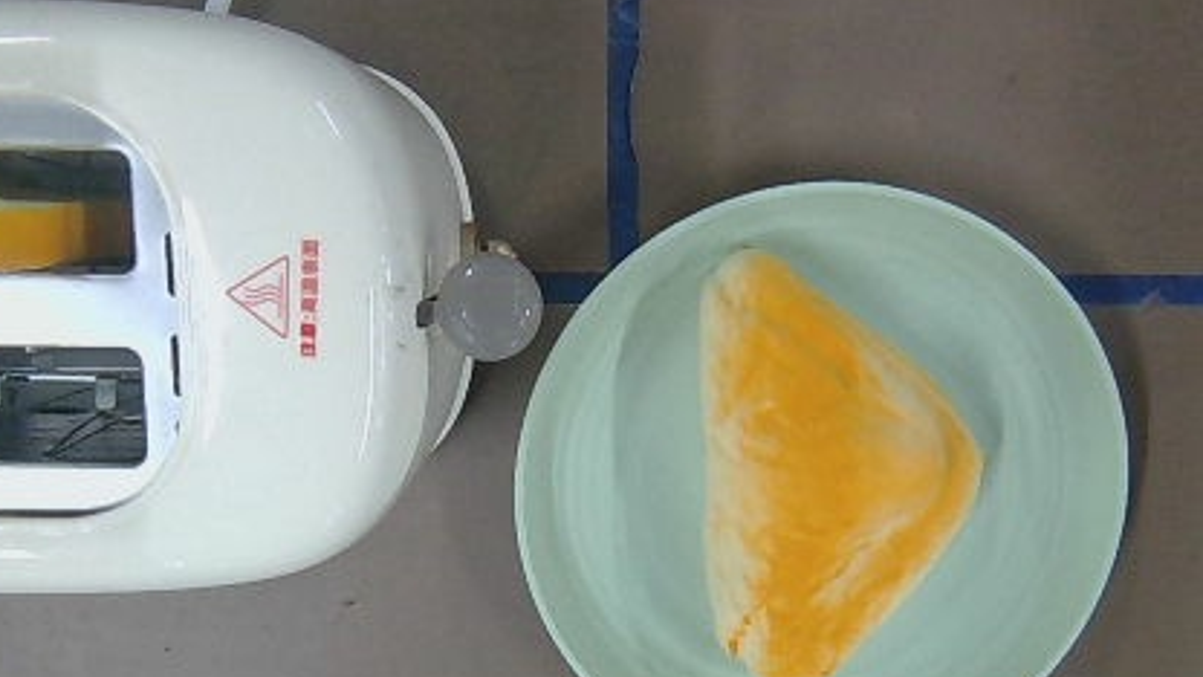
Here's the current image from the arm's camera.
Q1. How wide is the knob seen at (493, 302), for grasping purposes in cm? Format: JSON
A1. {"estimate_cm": 2.4}

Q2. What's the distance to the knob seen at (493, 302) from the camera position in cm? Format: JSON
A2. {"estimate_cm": 30.7}

